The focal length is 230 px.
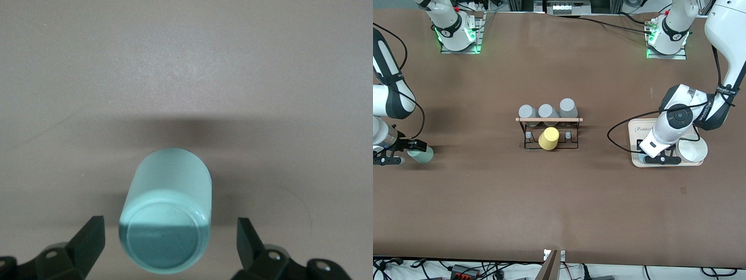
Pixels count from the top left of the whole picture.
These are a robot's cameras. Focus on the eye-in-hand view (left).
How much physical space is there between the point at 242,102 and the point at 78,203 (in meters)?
0.18

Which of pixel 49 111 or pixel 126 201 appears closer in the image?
pixel 126 201

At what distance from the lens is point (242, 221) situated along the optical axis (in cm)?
13.8

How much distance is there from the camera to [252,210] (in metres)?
0.22

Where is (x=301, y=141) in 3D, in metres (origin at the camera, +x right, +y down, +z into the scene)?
(0.104, 0.001, 0.206)

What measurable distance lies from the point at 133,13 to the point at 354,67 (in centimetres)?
19.6

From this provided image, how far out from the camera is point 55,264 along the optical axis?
0.326ft

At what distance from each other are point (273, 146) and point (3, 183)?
0.25 meters

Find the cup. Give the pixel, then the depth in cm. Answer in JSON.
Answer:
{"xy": [168, 227], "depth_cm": 13.7}

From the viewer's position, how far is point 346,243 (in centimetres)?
22.4

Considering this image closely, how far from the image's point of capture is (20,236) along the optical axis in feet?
0.72

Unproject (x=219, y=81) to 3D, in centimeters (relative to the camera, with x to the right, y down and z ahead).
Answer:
(2.7, -5.1, 19.6)

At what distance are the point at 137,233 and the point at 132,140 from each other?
0.09 meters

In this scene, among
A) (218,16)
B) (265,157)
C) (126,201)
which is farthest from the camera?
(265,157)

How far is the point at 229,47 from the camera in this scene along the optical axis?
192 mm

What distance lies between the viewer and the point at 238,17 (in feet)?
0.61

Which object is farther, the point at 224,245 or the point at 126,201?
the point at 224,245

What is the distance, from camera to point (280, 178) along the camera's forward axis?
21.2cm
